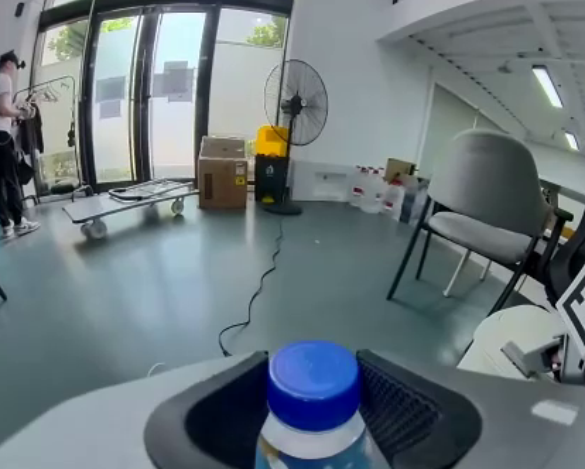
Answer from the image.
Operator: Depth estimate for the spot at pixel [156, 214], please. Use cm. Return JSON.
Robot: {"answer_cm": 184.5}
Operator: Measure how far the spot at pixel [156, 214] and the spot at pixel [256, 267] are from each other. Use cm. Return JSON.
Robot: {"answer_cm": 133.2}
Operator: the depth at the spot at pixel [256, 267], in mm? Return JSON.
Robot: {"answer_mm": 1162}
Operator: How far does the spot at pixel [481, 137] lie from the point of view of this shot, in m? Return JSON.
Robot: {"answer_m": 0.450}
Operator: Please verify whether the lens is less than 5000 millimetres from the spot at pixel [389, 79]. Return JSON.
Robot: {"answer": true}
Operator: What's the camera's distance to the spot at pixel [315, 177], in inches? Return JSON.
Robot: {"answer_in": 110.2}
